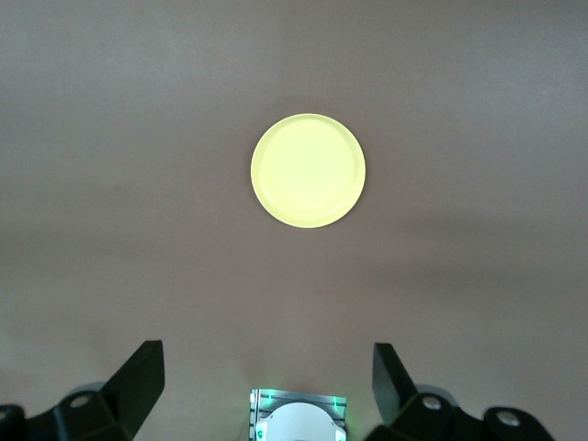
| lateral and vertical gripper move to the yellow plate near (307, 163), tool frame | 1 in to the right and 4 in up. |
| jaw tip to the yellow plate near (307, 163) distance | 18 in. |
